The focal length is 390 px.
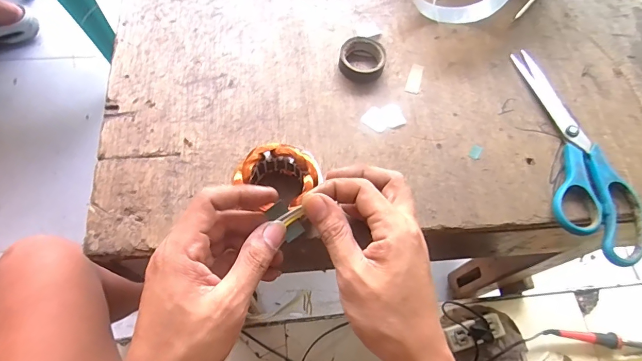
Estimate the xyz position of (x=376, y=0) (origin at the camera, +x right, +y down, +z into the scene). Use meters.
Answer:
(0.065, -0.212, 0.459)

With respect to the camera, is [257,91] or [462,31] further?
[462,31]

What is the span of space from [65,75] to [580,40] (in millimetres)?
1310

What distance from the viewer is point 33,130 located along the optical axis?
111.9 cm

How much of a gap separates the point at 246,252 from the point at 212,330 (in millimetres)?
53

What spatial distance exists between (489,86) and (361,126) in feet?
0.490

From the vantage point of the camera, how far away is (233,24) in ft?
1.412

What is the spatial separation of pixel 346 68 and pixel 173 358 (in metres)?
0.310

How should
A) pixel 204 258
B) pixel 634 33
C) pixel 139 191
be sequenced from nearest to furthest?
1. pixel 204 258
2. pixel 139 191
3. pixel 634 33

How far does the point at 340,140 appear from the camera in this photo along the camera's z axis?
376 millimetres

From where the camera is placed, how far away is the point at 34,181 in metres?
1.048

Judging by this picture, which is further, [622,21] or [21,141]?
[21,141]

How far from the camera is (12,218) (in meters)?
1.008

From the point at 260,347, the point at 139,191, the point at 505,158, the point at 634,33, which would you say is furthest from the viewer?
the point at 260,347

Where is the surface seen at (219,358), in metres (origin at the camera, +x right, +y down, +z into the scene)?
(-0.061, 0.108, 0.235)

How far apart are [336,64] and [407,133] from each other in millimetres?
107

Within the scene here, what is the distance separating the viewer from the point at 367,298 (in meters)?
0.246

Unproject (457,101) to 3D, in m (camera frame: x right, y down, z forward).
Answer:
(0.140, -0.082, 0.403)

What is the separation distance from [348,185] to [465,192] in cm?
14.1

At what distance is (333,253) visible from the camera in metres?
0.262

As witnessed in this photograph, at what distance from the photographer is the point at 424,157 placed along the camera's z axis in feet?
1.221

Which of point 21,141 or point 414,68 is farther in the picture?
point 21,141

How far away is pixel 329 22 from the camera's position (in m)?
0.438
